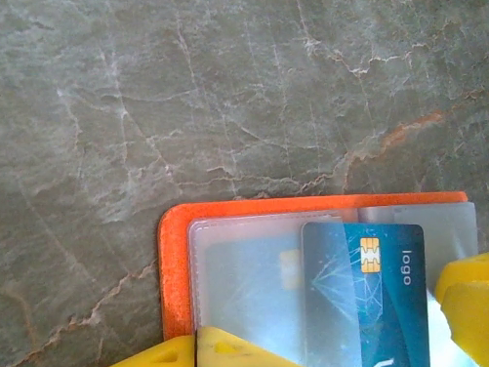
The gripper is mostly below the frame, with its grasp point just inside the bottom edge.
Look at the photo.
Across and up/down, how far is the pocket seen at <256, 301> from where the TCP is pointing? Right by 0.015 metres and up by 0.004 metres
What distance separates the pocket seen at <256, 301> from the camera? 0.105 metres
